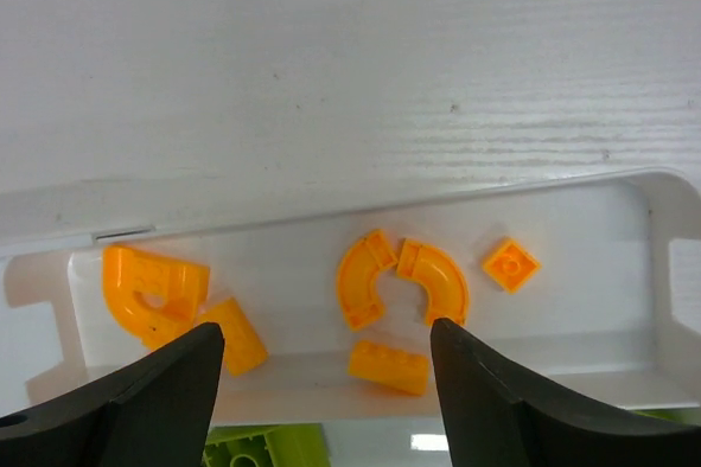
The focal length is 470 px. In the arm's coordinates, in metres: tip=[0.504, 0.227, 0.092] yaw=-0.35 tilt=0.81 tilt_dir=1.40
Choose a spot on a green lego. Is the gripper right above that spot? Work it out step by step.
Green lego: at (254, 462)
Going straight down, the gripper lands at: (353, 306)
Error right in the picture ≈ -0.042 m
Error up in the picture ≈ -0.068 m
Picture right, in the arm's axes = (cos(yaw), sin(yaw)) = (cos(-0.35), sin(-0.35)) = (0.939, -0.343)
Picture up, in the arm's axes = (-sin(yaw), cos(yaw)) = (0.343, 0.939)
Move = error right × picture right + error up × picture up = -0.042 × (0.939, -0.343) + (-0.068) × (0.343, 0.939) = (-0.063, -0.049) m
Goal = tip + move = (0.504, 0.227) + (-0.063, -0.049) = (0.441, 0.178) m
Length of the move = √((-0.063)² + (-0.049)²) = 0.080 m
Lined up (within 0.02 m)? 0.080 ≥ 0.02, so no
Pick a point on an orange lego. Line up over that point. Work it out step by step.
Orange lego: at (370, 255)
Going straight down, the gripper lands at: (353, 306)
Error right in the picture ≈ 0.008 m
Error up in the picture ≈ 0.021 m
Picture right, in the arm's axes = (cos(yaw), sin(yaw)) = (cos(-0.35), sin(-0.35)) = (0.939, -0.343)
Picture up, in the arm's axes = (-sin(yaw), cos(yaw)) = (0.343, 0.939)
Move = error right × picture right + error up × picture up = 0.008 × (0.939, -0.343) + 0.021 × (0.343, 0.939) = (0.015, 0.017) m
Goal = tip + move = (0.504, 0.227) + (0.015, 0.017) = (0.519, 0.244) m
Length of the move = √(0.015² + 0.017²) = 0.023 m
Lined up to begin with (within 0.02 m)? 0.023 ≥ 0.02, so no
